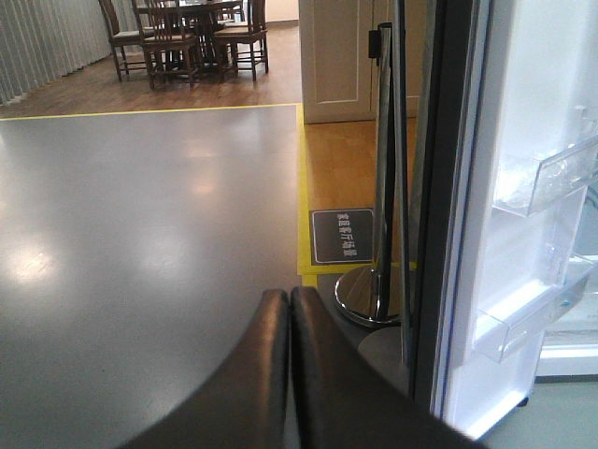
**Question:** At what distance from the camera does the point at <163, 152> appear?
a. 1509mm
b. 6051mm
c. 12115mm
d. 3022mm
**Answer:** d

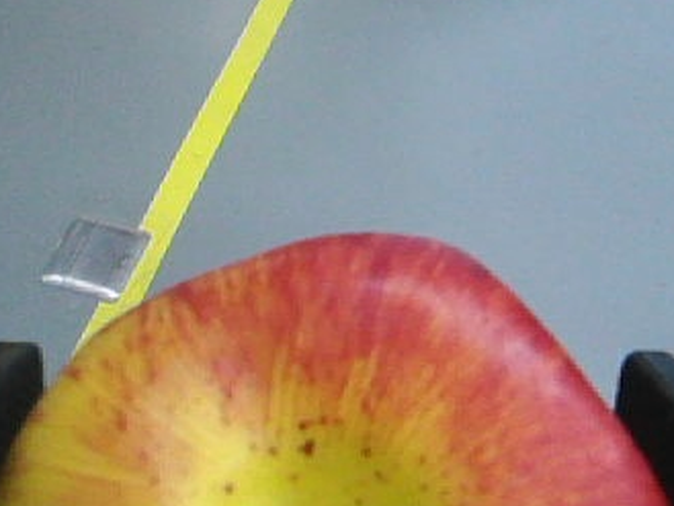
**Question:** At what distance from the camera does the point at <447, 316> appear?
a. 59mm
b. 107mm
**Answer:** b

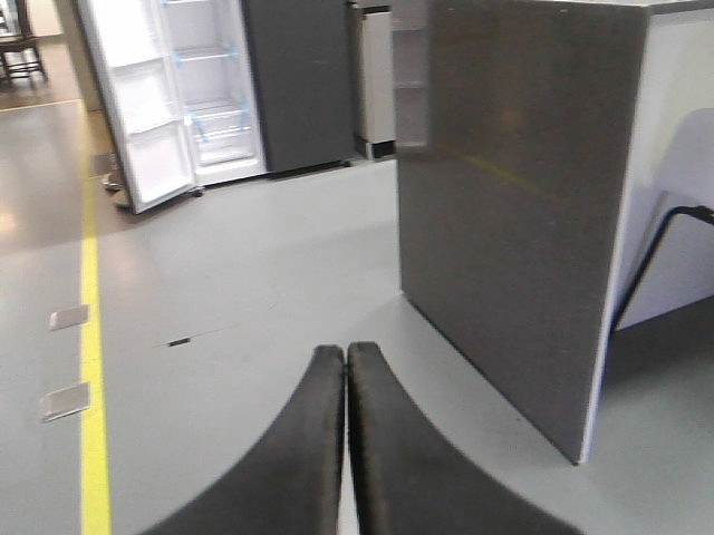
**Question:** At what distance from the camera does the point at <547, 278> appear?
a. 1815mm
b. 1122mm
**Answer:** b

